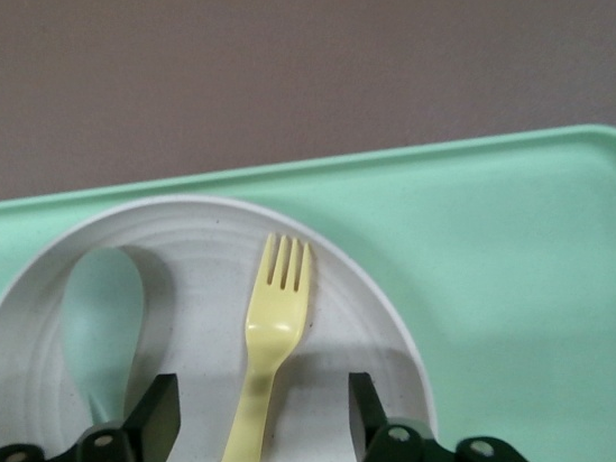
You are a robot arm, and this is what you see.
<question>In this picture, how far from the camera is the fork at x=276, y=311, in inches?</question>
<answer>7.1 in</answer>
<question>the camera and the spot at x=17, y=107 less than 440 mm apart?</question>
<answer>yes</answer>
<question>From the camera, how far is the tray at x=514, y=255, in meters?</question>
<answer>0.189 m</answer>
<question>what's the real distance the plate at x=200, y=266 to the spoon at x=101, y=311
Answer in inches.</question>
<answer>1.8 in</answer>
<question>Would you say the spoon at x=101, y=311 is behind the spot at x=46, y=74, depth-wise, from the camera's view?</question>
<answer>no</answer>
